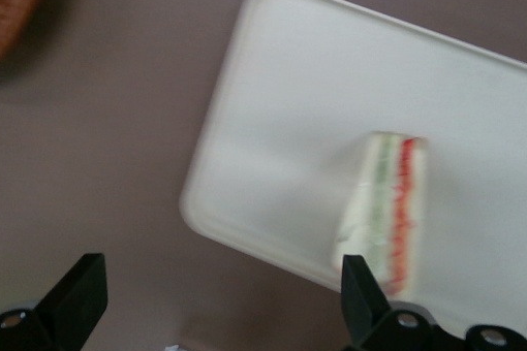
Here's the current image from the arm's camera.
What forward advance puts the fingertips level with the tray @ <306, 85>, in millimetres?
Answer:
~225 mm
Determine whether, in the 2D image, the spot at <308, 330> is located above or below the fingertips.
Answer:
below
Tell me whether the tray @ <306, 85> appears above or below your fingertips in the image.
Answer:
above
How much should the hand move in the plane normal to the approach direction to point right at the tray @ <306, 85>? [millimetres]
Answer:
right by 60 mm / up by 59 mm
